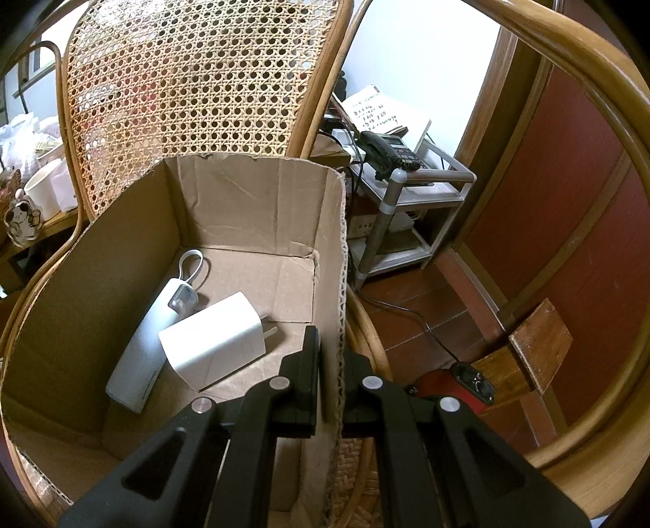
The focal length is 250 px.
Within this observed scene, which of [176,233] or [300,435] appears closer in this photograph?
[300,435]

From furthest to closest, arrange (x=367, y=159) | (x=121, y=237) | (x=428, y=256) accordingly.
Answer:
(x=428, y=256)
(x=367, y=159)
(x=121, y=237)

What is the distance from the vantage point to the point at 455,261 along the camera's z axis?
1.003 meters

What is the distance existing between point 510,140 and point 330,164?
70.3 centimetres

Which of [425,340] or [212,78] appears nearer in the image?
[212,78]

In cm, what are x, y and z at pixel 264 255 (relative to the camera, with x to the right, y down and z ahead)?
(-5.9, -1.4, 24.9)

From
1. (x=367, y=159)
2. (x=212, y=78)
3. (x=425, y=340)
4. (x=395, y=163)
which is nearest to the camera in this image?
(x=212, y=78)

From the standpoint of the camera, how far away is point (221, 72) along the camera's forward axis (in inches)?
7.48

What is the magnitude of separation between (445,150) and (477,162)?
120 millimetres

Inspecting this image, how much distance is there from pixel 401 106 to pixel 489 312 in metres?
0.865

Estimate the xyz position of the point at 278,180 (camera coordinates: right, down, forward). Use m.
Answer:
(-0.037, -0.073, 0.195)

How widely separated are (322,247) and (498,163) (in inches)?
34.51

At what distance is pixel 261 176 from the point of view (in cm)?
19.3

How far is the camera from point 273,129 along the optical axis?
9.20 inches

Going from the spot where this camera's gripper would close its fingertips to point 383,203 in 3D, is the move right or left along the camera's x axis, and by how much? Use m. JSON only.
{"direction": "right", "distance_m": 0.137}

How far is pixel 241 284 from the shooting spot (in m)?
0.224

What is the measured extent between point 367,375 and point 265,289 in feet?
0.517

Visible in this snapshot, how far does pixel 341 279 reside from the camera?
0.108 m

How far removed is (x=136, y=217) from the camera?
0.155 metres

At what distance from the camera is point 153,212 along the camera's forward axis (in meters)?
0.178

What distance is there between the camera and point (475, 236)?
894 millimetres

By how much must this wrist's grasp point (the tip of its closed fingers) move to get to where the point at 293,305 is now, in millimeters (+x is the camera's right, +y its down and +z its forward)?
(-28, -5, 88)

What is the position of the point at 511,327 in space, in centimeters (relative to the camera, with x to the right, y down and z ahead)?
(77.0, 23.8, 79.1)

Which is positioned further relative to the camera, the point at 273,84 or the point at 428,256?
the point at 428,256

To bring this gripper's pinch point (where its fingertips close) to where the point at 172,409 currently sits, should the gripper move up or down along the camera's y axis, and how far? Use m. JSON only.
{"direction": "down", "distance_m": 0.066}

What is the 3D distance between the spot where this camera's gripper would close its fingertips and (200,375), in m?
0.091

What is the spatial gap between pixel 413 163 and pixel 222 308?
51.1 cm
